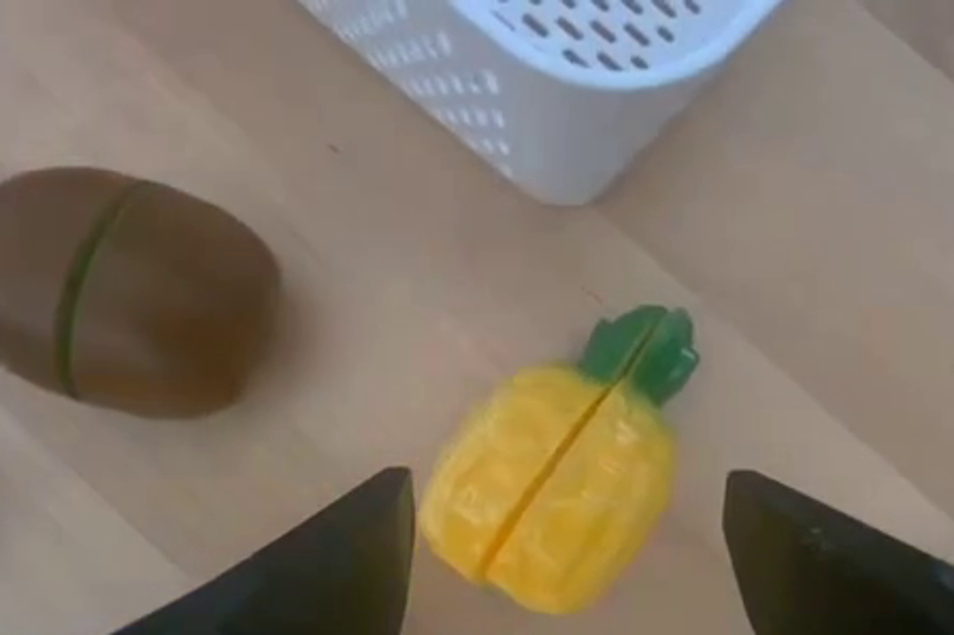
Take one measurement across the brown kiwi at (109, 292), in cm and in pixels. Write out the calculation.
Physical size ≈ 5.0 cm
Edges: (80, 399), (141, 179)
Size in the image = √((141 - 80)² + (399 - 179)²) = 228 px
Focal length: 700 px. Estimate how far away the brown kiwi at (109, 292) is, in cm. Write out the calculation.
Depth = focal length · physical size / size in the image = 700 · 5.0 / 228 = 15.4 cm
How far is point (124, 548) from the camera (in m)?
0.183
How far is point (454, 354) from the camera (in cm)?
18.8
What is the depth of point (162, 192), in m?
0.153
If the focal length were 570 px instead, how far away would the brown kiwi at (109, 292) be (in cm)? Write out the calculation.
Depth = focal length · physical size / size in the image = 570 · 5.0 / 228 = 12.5 cm
